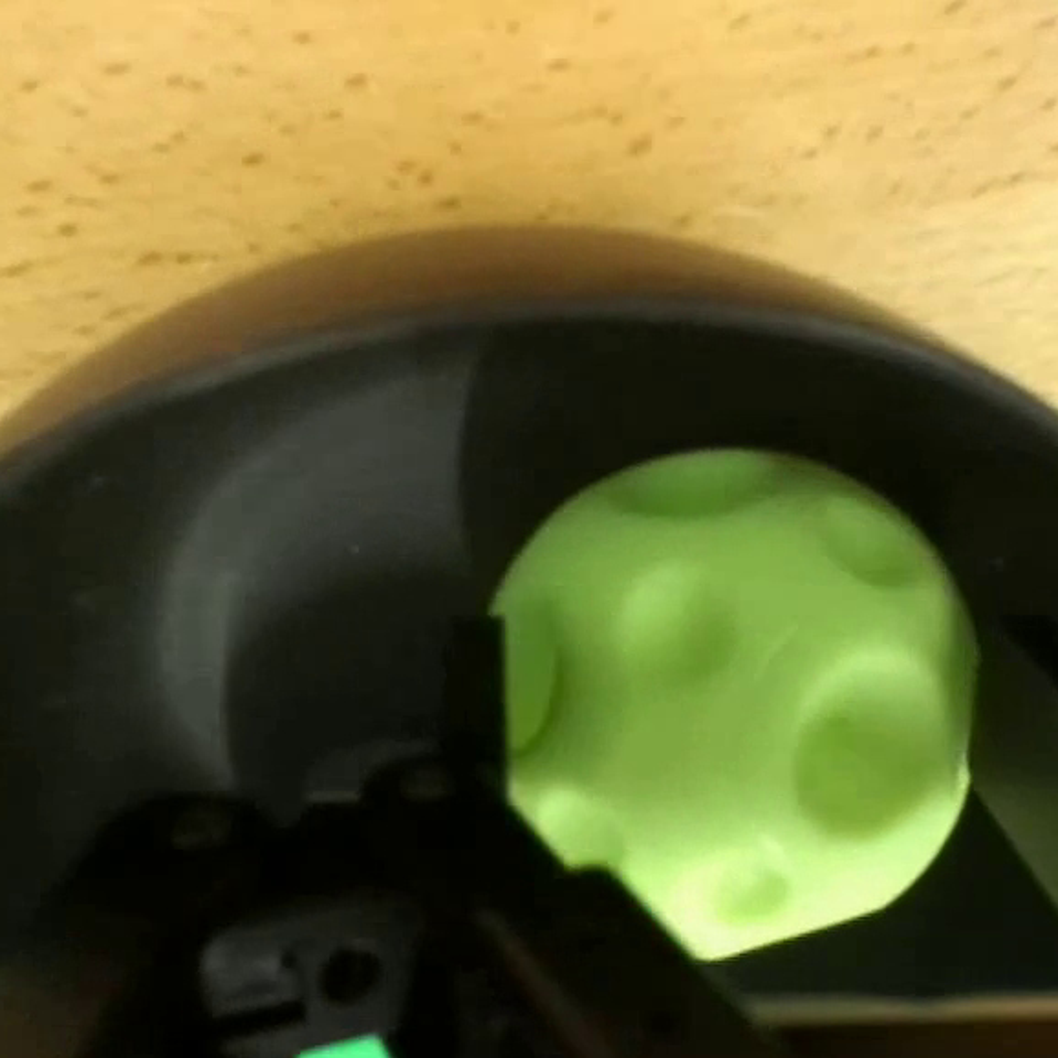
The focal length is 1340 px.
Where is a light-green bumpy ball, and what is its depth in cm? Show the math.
Position in the image: (738, 698)
Edge pixels: (718, 449), (763, 947)
Apparent size = sqrt((763 - 718)^2 + (947 - 449)^2) = 500 px
Actual size: about 5.9 cm
Depth = focal length * actual size / apparent size = 1340 * 5.9 / 500 = 15.8 cm
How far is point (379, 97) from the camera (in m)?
0.15
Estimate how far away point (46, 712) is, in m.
0.18
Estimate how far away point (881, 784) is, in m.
0.15
